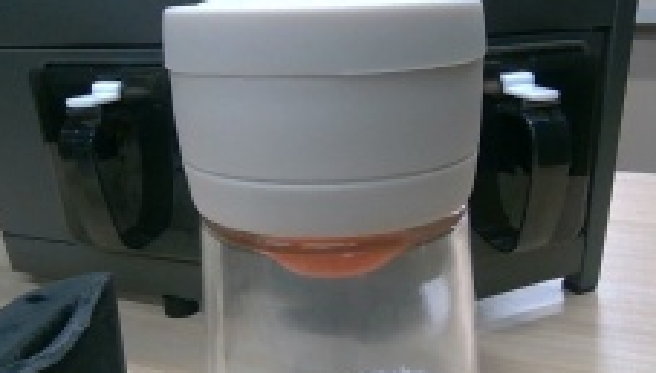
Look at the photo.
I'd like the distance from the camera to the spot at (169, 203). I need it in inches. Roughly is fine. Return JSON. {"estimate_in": 11}
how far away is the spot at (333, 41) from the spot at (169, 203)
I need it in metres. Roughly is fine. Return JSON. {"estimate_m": 0.19}
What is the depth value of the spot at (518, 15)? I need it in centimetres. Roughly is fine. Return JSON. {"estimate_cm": 24}
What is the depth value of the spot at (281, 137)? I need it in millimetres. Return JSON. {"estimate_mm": 102}
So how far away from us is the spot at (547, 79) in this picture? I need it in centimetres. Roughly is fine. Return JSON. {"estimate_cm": 25}
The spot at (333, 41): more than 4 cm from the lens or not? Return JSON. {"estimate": true}
